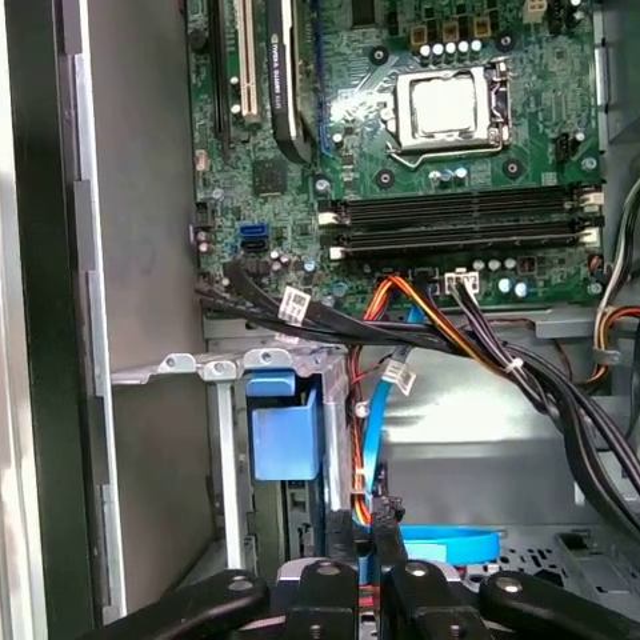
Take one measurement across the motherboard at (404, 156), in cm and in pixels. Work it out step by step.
True size ≈ 24.1 cm
Opposite edges: (195, 156), (599, 156)
Size in pixels = 599 − 195 = 404 px
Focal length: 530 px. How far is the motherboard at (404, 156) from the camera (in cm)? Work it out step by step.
Distance from the camera = focal length × true size / size in pixels = 530 × 24.1 / 404 = 31.6 cm
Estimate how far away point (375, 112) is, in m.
0.32
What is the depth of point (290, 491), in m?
0.19
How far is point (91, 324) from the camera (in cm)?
18.5
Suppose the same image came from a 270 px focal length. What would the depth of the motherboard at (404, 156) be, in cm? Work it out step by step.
Distance from the camera = focal length × true size / size in pixels = 270 × 24.1 / 404 = 16.1 cm
